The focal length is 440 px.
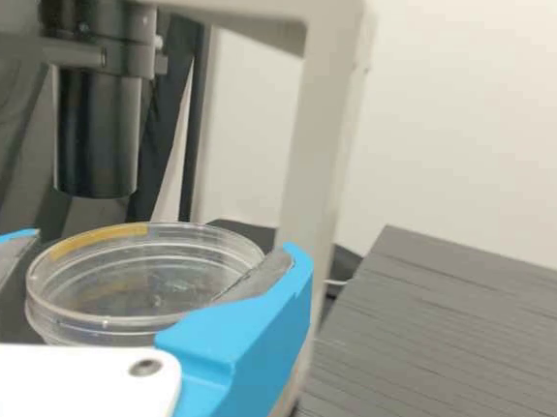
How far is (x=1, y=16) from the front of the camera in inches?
31.63

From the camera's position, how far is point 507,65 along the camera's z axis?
0.734 metres

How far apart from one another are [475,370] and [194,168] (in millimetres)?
783

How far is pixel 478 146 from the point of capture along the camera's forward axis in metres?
0.777

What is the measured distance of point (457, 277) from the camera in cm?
51.2

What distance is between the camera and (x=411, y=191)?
2.746 feet

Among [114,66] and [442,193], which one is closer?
[114,66]

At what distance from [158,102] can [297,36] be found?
86.0 cm

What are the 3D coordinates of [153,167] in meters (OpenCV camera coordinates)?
(-0.297, -0.097, 1.045)

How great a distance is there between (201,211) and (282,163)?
0.808 ft

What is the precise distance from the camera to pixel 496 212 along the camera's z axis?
79.1cm

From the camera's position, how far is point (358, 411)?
26.7cm

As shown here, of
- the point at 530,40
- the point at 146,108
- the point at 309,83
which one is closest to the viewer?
the point at 309,83

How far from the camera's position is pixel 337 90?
7.07 inches

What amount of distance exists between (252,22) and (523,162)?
0.705 metres

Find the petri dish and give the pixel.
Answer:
[148,274]

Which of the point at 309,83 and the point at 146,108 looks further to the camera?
the point at 146,108

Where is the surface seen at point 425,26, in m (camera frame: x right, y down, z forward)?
(0.256, -0.317, 0.766)
